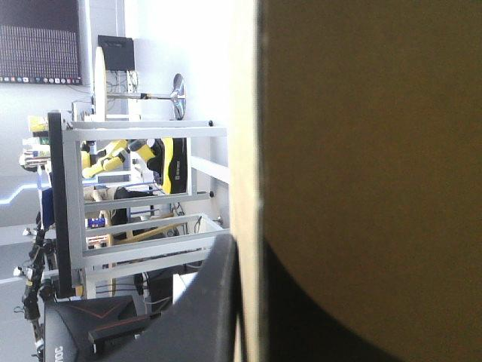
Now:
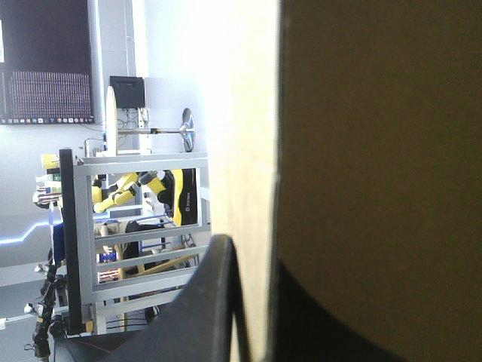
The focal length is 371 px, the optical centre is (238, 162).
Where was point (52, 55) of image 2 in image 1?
[37, 10]
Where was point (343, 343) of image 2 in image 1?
on the gripper
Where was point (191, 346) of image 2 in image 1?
on the gripper
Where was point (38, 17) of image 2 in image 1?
out of view
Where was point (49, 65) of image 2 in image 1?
[34, 21]
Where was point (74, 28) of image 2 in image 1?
out of view
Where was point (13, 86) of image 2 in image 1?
out of view
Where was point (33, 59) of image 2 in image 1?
[17, 14]
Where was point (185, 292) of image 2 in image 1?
on the gripper
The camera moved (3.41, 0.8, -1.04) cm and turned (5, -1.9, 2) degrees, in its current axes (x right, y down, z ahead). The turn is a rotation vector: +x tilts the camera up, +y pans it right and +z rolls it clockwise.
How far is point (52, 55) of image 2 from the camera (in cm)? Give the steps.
Match in image 1: (37, 10)
Lens distortion: small
With the camera's turn undone = (37, 10) rotated by (-5, 1.9, -2) degrees = (54, 55)
Parallax in x = 54 - 52 = 2 px, too small to triangulate
Estimated depth ≈ 431.1 cm
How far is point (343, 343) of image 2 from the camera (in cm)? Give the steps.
Match in image 1: it moves with the camera, so can't triangulate
Estimated depth ≈ 6.2 cm
